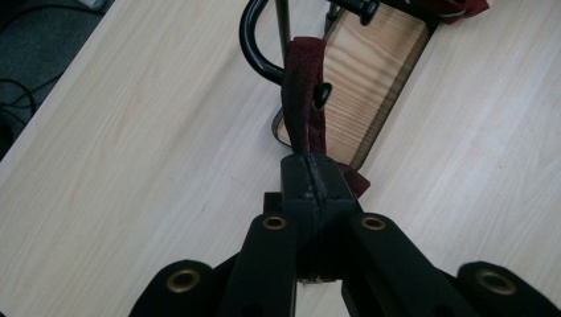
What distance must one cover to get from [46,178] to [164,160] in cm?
15.3

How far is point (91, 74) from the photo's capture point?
36.0 cm

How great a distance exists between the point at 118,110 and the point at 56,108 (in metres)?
0.087

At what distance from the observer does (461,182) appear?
0.956ft

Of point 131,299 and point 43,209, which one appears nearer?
point 131,299

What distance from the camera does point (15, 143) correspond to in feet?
1.180

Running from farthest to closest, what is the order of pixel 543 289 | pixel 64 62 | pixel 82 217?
1. pixel 64 62
2. pixel 82 217
3. pixel 543 289

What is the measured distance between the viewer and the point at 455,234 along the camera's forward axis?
28.5 centimetres

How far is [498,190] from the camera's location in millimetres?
286

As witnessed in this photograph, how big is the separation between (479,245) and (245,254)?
1.001 feet

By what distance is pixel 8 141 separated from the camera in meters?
1.122

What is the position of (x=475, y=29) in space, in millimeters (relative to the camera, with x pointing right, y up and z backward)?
(215, 143, -314)

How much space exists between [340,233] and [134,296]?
0.317 meters

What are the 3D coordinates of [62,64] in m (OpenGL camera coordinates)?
(-0.875, 0.381, -1.144)

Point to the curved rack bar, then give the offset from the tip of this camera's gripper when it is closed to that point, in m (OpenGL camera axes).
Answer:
[256, 50], offset (-0.020, 0.055, -0.013)

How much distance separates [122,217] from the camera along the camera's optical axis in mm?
326

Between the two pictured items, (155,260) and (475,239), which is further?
(155,260)

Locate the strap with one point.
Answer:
[303, 93]

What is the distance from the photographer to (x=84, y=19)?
1.157 meters
